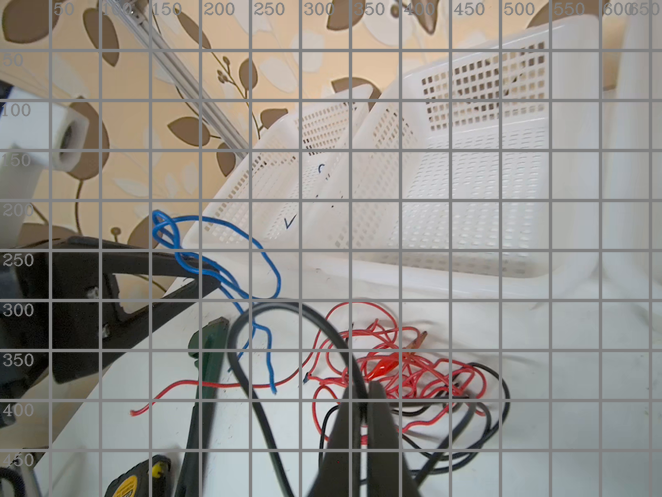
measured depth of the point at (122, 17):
64.1 cm.
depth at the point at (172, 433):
40.1 cm.
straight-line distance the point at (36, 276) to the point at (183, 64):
73.8 cm.
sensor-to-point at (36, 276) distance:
14.6 cm.
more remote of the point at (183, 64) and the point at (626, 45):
The point at (183, 64).
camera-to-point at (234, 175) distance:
55.7 cm.
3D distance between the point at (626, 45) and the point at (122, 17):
87.5 cm.
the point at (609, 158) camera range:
16.9 cm.
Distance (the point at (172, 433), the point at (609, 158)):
54.3 cm.
